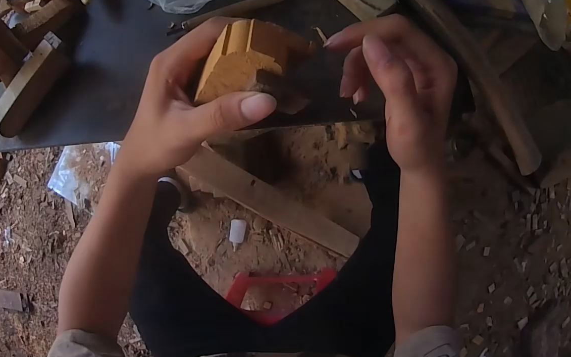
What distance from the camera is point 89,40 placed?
276 mm

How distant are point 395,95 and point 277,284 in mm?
963

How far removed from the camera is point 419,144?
196 millimetres

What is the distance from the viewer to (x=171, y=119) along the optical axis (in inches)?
7.42

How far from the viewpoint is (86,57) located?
273 mm

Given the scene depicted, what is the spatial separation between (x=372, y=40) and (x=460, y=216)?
42.58 inches

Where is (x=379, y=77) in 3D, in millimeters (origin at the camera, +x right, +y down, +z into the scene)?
(56, -55, 166)

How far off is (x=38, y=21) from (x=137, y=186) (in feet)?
0.834

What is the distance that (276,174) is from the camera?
1024mm

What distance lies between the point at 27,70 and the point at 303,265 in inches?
38.81

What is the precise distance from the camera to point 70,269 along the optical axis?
0.245m

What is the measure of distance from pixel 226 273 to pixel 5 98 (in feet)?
3.083

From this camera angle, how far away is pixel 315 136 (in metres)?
1.054

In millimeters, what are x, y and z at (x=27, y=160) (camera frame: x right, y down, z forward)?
(-1196, -52, 1091)

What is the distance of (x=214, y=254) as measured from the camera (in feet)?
3.538

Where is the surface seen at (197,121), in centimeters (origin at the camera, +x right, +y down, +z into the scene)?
(-5.1, -3.4, 17.6)

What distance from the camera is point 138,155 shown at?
0.208m

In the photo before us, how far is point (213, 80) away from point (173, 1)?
174 mm
